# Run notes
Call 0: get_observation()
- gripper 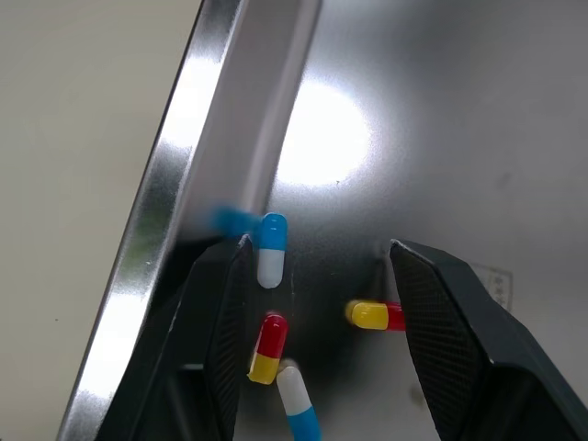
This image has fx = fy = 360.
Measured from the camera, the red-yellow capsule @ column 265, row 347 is 9.7 centimeters away.
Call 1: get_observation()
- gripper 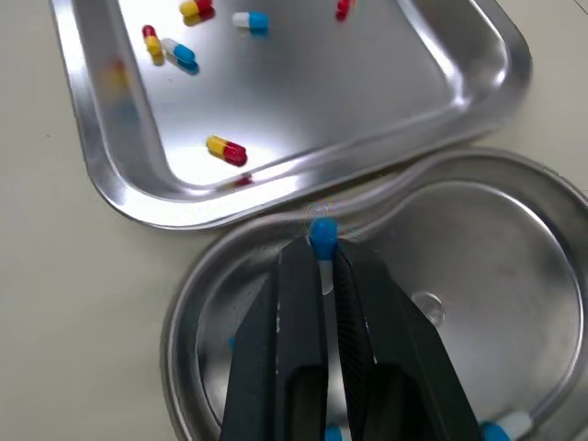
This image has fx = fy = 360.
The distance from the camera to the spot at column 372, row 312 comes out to 6.7 centimeters.
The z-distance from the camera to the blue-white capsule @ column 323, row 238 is 10.1 centimeters.
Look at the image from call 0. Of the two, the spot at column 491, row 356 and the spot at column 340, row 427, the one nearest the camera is the spot at column 491, row 356.
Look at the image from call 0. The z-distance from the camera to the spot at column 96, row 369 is 7.0 centimeters.
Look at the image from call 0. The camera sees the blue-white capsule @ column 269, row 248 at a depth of 10.1 centimeters.
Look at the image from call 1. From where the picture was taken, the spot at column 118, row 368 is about 14.5 centimeters away.
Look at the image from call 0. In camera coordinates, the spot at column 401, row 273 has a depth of 10.3 centimeters.
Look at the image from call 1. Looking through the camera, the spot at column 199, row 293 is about 13.7 centimeters away.
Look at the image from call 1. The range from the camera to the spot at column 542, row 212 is 16.3 centimeters.
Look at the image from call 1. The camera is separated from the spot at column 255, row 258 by 15.0 centimeters.
